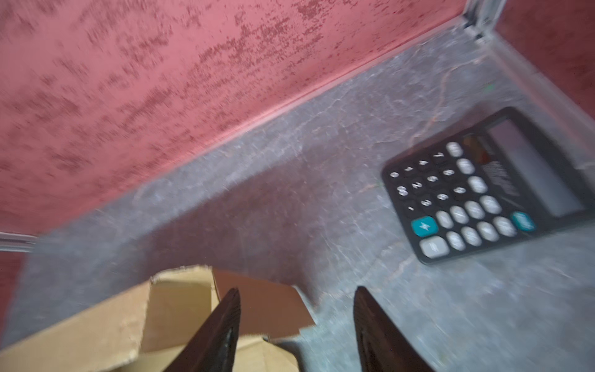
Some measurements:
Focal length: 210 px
<question>If this photo were flipped left-to-right, on which side would the black calculator appear, right or left?</question>
<answer>Left.</answer>
<question>With the camera's rightward direction counted as positive, is the sideways correction the gripper needs to line up with the black calculator negative or positive?</question>
<answer>Positive.</answer>
<question>If one arm comes in from the left edge of the photo and another from the right, which arm is nearer to the box seen at <129, 335>, right or left?</question>
<answer>Left.</answer>
